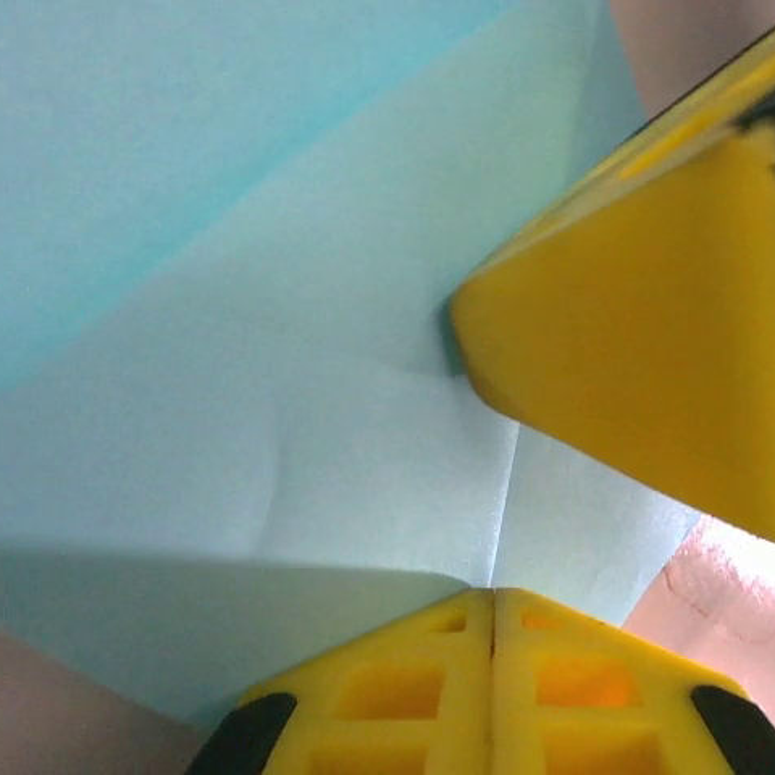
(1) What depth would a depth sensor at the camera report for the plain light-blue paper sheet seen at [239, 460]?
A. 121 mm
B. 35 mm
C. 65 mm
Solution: C
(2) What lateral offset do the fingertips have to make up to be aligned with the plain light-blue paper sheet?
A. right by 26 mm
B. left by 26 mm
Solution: B
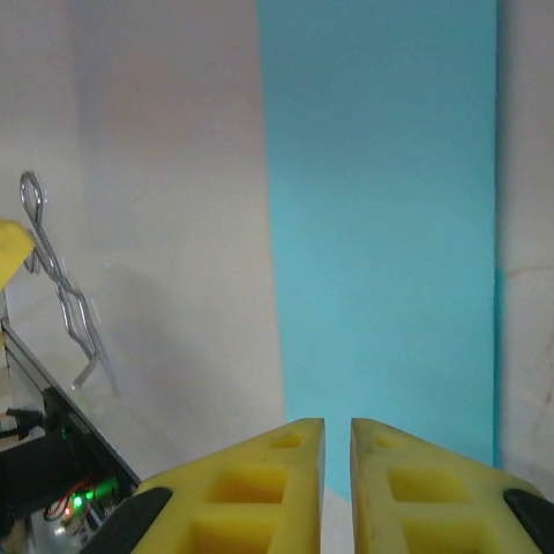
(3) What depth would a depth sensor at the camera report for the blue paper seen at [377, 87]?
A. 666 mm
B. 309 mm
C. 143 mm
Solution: C
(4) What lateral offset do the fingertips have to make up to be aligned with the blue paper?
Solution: right by 13 mm
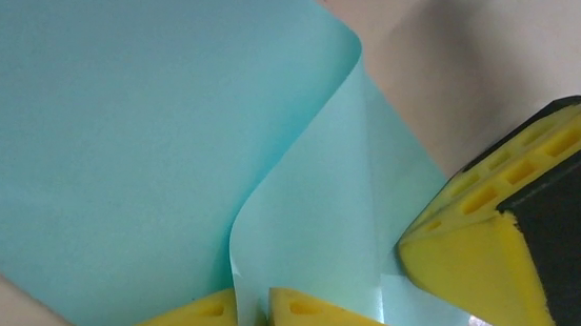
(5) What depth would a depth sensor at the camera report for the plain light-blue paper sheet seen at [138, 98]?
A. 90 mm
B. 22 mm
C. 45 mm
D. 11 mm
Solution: A
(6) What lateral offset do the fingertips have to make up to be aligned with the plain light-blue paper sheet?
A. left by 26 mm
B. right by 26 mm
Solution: A
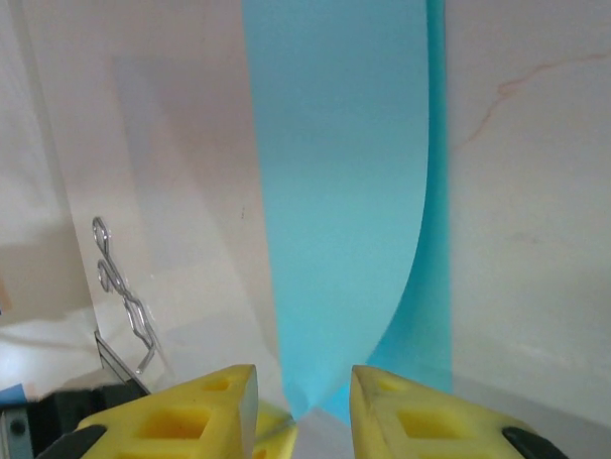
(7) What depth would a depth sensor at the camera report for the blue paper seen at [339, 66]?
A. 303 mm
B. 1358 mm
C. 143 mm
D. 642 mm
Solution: C
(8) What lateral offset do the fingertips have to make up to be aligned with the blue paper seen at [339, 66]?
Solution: right by 13 mm
